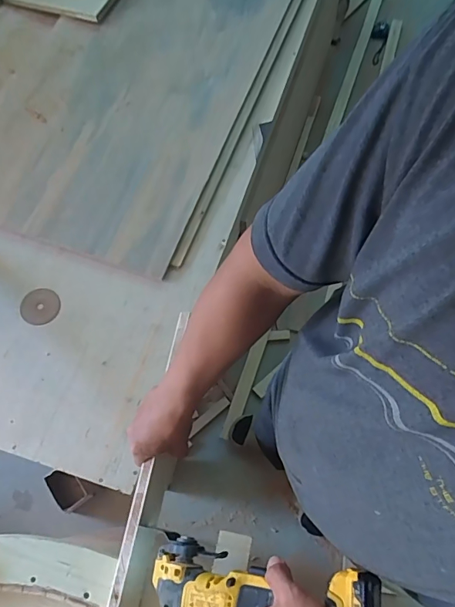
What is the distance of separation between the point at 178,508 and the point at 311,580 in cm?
45.0

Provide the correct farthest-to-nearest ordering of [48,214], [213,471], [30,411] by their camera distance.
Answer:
[213,471]
[48,214]
[30,411]

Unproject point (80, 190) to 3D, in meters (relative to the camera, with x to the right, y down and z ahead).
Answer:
(-0.372, -0.275, 1.148)

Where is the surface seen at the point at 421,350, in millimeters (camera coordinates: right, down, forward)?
(107, 27, 236)

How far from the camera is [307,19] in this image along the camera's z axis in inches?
58.21

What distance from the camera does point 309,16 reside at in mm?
1485

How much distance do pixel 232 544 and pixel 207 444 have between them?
78.8 centimetres

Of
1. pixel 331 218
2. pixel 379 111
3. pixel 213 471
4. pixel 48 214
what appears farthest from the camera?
pixel 213 471

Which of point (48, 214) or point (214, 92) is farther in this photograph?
point (214, 92)

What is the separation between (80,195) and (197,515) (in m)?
0.971

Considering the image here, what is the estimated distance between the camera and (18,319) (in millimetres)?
1025

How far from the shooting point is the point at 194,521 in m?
1.253

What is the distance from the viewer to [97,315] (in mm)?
1047

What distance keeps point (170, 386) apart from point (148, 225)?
669 mm

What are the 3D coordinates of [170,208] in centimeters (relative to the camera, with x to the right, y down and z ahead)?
(-14.5, -23.3, 115.3)

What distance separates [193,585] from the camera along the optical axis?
0.460 metres

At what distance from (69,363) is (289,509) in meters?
0.803

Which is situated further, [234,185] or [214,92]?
[214,92]

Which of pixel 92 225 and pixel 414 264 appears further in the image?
pixel 92 225

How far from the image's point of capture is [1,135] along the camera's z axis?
1240mm

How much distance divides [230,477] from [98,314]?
673mm

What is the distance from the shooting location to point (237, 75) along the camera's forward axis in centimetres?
136.0

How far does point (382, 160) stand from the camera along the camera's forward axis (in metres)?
0.272
